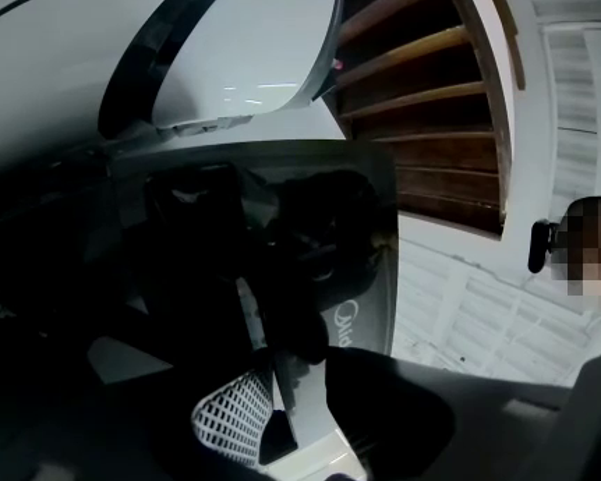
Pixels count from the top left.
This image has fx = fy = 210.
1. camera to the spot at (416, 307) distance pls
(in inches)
88.9 inches from the camera.
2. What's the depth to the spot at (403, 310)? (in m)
It's 2.452 meters away.
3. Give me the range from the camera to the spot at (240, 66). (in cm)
Somewhere near 29.7 centimeters.
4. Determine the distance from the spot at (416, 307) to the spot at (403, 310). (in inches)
Just about 8.8 inches.
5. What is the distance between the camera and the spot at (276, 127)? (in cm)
Looks like 154.4 centimeters.
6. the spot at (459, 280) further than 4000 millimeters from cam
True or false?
False
